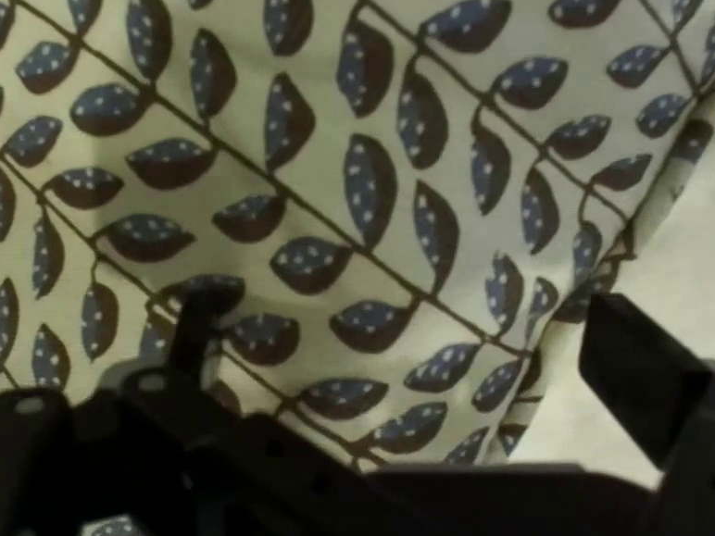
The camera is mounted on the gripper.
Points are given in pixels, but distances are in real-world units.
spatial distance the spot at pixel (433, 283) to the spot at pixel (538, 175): 3.6 centimeters.
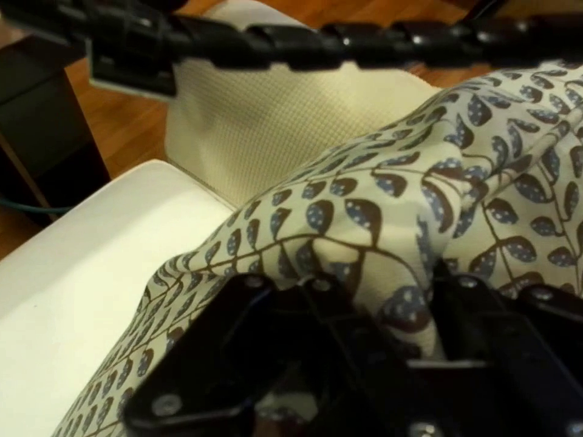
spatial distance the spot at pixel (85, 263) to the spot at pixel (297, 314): 52.8 centimeters.
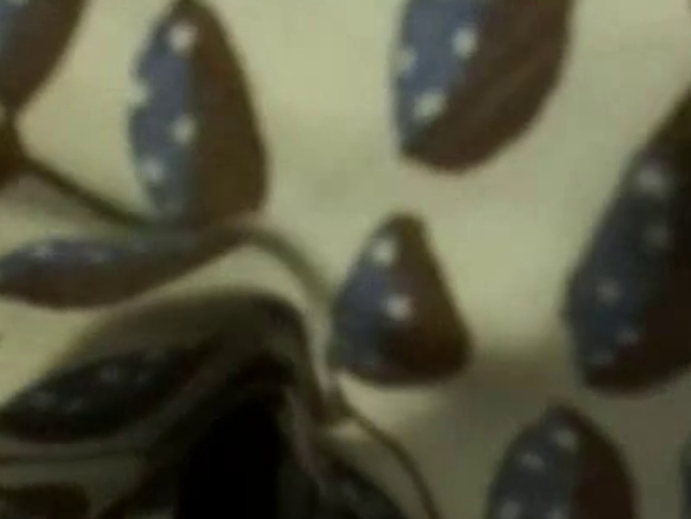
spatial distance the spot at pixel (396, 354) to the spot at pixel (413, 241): 0.9 centimeters.
